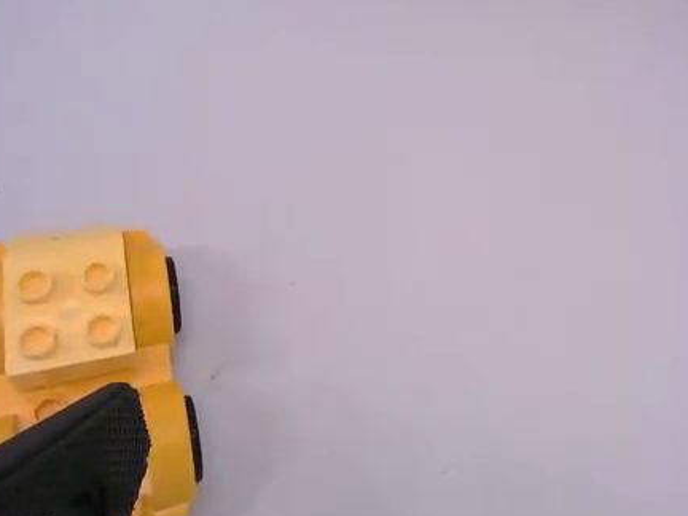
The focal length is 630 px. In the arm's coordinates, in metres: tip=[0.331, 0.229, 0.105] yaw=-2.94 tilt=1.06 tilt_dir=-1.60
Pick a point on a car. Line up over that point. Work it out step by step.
Car: pixel (72, 306)
Where the gripper would land: (284, 503)
Gap right in the image ≈ -0.074 m
Gap up in the image ≈ 0.045 m
Image right, in the arm's axes = (cos(yaw), sin(yaw)) = (cos(-2.94), sin(-2.94)) = (-0.980, -0.200)
Image up, in the arm's axes = (-sin(yaw), cos(yaw)) = (0.200, -0.980)
Move = gap right * image right + gap up * image up = -0.074 * (-0.980, -0.200) + 0.045 * (0.200, -0.980) = (0.082, -0.029) m
New position = tip + move = (0.331, 0.229) + (0.082, -0.029) = (0.413, 0.200) m
Length of the move = sqrt(0.082^2 + (-0.029)^2) = 0.087 m
Lined up to begin with (within 0.02 m)? 0.087 >= 0.02, so no
